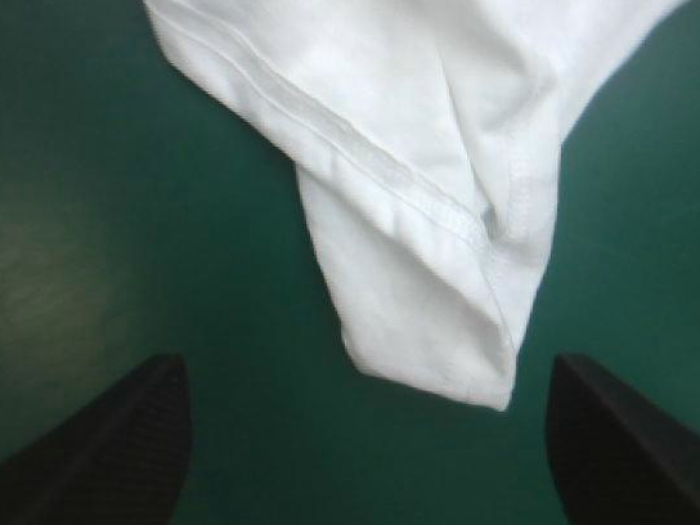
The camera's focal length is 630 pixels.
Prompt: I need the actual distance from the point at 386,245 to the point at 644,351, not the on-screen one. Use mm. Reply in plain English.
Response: Between the point at 386,245 and the point at 644,351, the distance is 99 mm.

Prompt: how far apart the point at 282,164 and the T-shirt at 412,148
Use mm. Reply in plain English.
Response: The T-shirt at 412,148 lies at a distance from the point at 282,164 of about 38 mm.

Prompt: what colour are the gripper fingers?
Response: Black

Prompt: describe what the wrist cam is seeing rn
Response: A rumpled white piece of fabric with stitched seams lies on a dark green surface, running out of the top of the frame. Two dark, blurry gripper fingers show in the bottom corners, and neither is touching the fabric.

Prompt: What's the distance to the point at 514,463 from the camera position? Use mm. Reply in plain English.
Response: The point at 514,463 lies at roughly 221 mm from the camera.

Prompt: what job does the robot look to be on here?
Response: Handling fabric, maybe folding or flattening it

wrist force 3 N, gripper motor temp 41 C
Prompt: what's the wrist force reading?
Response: The wrist force reads 3 N.

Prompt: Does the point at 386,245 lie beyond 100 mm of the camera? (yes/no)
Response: Yes

